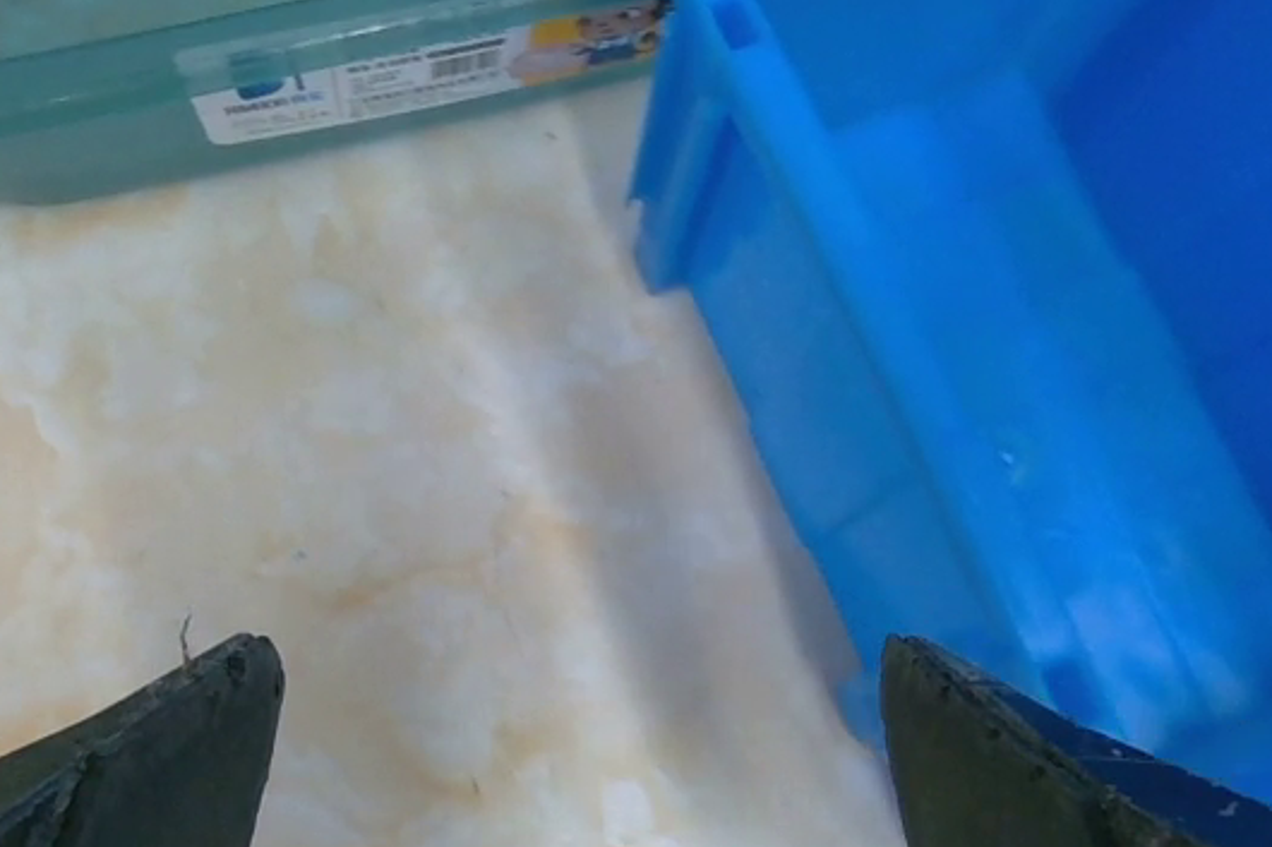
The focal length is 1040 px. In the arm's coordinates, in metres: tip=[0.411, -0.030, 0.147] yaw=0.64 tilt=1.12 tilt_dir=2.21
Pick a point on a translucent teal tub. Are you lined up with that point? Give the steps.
Translucent teal tub: at (61, 73)
Going straight down, the gripper lands at: (567, 724)
Gap right in the picture ≈ -0.110 m
Gap up in the picture ≈ 0.129 m
Picture right, in the arm's axes = (cos(yaw), sin(yaw)) = (cos(0.64), sin(0.64)) = (0.802, 0.597)
Picture up, in the arm's axes = (-sin(yaw), cos(yaw)) = (-0.597, 0.802)
Move = gap right · picture right + gap up · picture up = -0.110 · (0.802, 0.597) + 0.129 · (-0.597, 0.802) = (-0.165, 0.038) m
Goal = tip + move = (0.411, -0.030) + (-0.165, 0.038) = (0.246, 0.008) m
Length of the move = √((-0.165)² + 0.038²) = 0.169 m
Lined up (within 0.02 m)? 0.169 ≥ 0.02, so no
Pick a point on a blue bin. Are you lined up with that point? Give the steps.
Blue bin: at (1114, 214)
Going straight down, the gripper lands at: (567, 724)
Gap right in the picture ≈ 0.160 m
Gap up in the picture ≈ 0.149 m
Picture right, in the arm's axes = (cos(yaw), sin(yaw)) = (cos(0.64), sin(0.64)) = (0.802, 0.597)
Picture up, in the arm's axes = (-sin(yaw), cos(yaw)) = (-0.597, 0.802)
Move = gap right · picture right + gap up · picture up = 0.160 · (0.802, 0.597) + 0.149 · (-0.597, 0.802) = (0.039, 0.215) m
Goal = tip + move = (0.411, -0.030) + (0.039, 0.215) = (0.450, 0.185) m
Length of the move = √(0.039² + 0.215²) = 0.219 m
Lined up (within 0.02 m)? 0.219 ≥ 0.02, so no
